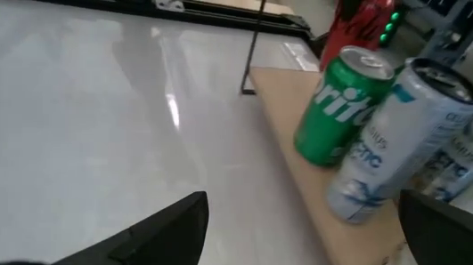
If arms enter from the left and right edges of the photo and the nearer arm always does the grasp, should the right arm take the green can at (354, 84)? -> Yes.
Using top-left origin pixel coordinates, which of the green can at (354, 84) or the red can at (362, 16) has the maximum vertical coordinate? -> The green can.
